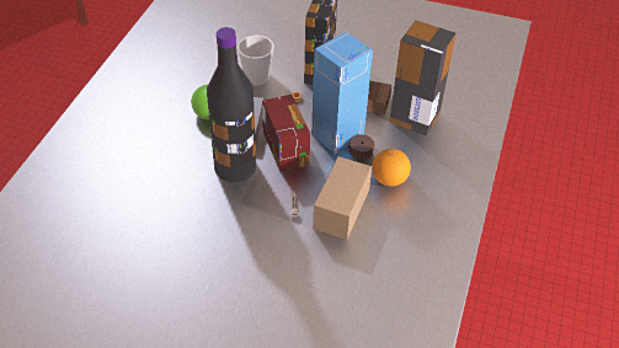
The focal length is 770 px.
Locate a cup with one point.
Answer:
(256, 51)

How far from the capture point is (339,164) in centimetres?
129.6

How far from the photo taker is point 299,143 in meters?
1.325

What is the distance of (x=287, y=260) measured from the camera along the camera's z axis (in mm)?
1241

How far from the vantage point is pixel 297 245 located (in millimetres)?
1260

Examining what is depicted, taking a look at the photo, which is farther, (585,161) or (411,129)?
(585,161)

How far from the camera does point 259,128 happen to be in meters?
1.419

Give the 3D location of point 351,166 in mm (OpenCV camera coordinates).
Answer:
(69, -13, 1293)

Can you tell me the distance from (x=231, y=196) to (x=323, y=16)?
1.212ft

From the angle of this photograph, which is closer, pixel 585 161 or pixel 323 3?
pixel 323 3

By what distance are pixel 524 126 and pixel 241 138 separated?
4.479ft

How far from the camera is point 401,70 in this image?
4.435 ft

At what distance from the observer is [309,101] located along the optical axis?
148.7 cm

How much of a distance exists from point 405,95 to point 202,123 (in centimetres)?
38.1

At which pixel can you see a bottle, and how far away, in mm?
(231, 113), 1220 mm

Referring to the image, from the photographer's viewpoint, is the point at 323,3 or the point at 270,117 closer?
the point at 270,117

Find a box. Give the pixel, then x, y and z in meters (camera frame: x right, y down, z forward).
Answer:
(286, 133), at (-0.040, -0.070, 1.312)

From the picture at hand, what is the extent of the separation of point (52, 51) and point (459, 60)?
5.179ft

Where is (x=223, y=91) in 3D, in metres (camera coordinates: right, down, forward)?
(-0.135, -0.130, 1.197)

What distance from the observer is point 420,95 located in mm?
1370
